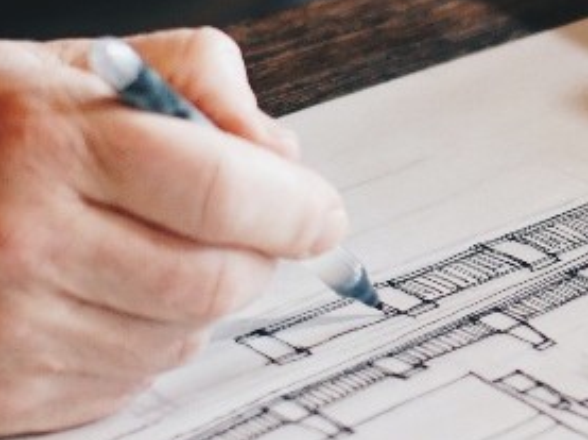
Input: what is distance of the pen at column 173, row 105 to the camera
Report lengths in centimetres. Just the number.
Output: 73.4
